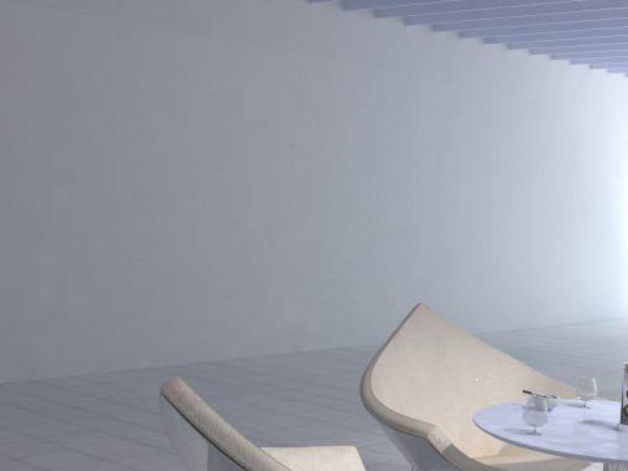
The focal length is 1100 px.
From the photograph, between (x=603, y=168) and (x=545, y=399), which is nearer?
(x=545, y=399)

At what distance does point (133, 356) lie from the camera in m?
6.90

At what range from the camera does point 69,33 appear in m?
6.47

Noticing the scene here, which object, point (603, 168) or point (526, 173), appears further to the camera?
point (603, 168)

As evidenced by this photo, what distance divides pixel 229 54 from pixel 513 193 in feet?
11.4

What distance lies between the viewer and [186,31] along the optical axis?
23.2 ft

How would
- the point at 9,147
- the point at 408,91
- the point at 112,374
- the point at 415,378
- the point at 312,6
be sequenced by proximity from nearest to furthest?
1. the point at 415,378
2. the point at 9,147
3. the point at 112,374
4. the point at 312,6
5. the point at 408,91

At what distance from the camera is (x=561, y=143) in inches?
407

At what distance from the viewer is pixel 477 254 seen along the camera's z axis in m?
9.47

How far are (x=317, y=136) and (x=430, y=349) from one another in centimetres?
419

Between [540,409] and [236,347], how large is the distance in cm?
483

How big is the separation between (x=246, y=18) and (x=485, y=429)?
197 inches

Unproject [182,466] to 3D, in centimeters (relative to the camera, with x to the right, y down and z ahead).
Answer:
(-54, 95, 451)

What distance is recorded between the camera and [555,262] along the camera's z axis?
10381 mm

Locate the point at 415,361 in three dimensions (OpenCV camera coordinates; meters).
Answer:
(0.36, 0.45, 3.88)

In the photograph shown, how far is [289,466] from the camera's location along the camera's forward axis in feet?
9.19

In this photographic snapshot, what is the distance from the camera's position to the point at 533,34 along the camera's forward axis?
354 inches

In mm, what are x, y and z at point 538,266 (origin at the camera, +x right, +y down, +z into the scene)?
(2091, 282, 10182)

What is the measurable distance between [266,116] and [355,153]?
94 centimetres

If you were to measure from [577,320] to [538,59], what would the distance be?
2612 millimetres

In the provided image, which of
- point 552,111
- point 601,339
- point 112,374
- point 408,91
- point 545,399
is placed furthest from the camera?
point 552,111

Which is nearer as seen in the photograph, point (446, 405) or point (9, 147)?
point (446, 405)

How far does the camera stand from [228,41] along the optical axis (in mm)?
7327
